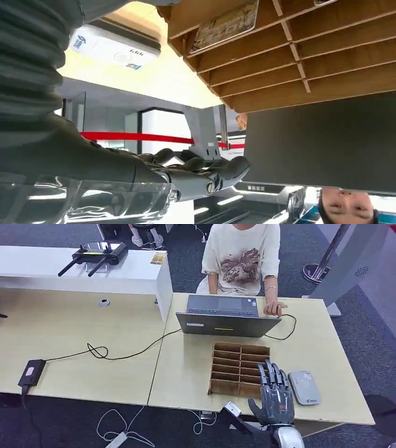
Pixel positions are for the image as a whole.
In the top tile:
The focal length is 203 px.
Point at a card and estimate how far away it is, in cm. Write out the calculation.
Position in the image: (225, 25)
Opposite edges: (193, 40), (257, 13)
Size in pixels = √((257 - 193)² + (40 - 13)²) = 69 px
Real size ≈ 5.4 cm
Depth = focal length · real size / size in pixels = 203 · 5.4 / 69 = 15.9 cm
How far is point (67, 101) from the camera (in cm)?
300.4
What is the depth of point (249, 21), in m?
0.14
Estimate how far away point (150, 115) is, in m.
3.72
